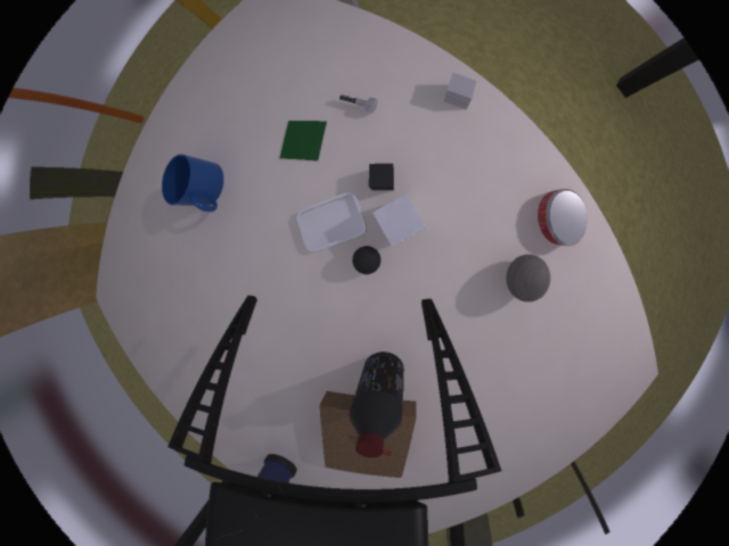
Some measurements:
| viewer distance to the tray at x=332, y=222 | 13.8 inches |
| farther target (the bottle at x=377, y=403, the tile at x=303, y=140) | the tile |
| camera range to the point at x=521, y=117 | 10.9 inches |
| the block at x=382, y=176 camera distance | 11.9 inches |
